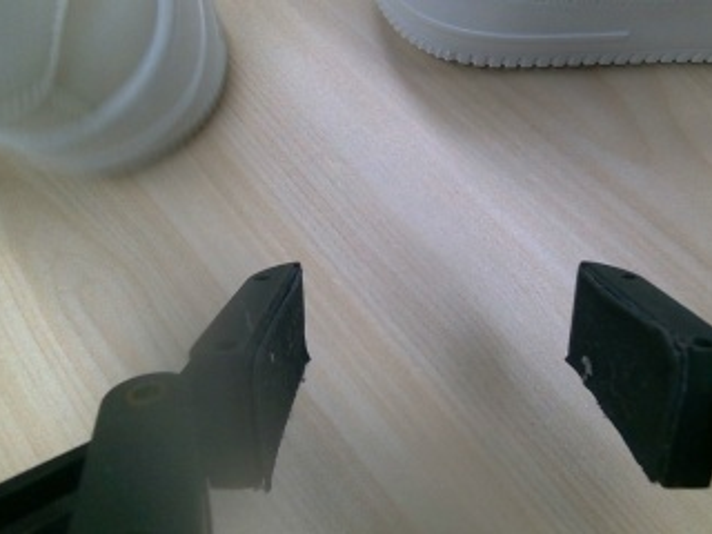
what depth is pixel <70, 303> at
Give it in inches. -> 6.5 in
what depth is pixel <308, 499> at
Give it in inches. -> 5.6 in
what depth is pixel <646, 78> at
Give it in inches. -> 6.1 in
